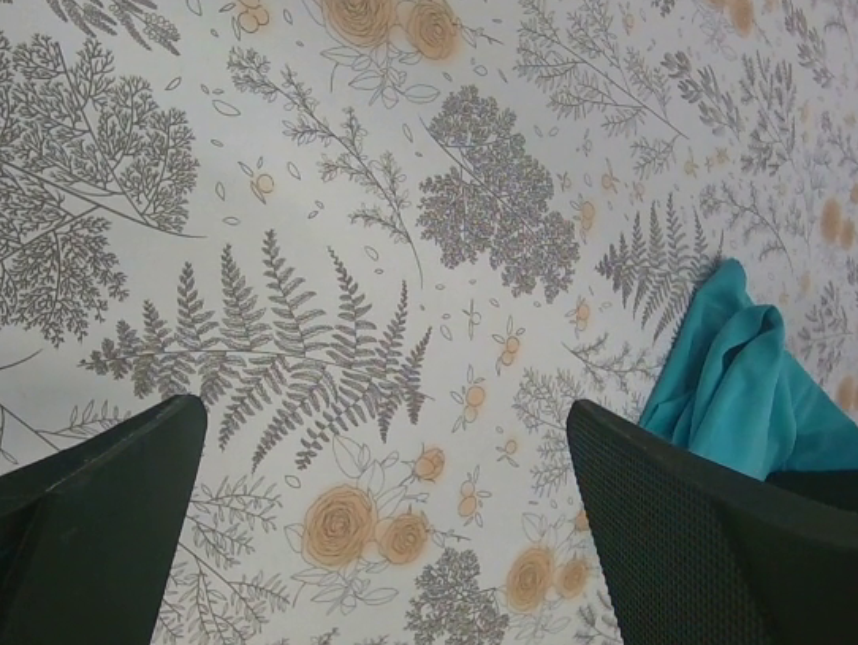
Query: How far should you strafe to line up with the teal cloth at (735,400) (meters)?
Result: right by 0.250 m
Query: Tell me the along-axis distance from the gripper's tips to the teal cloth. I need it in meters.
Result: 0.168 m
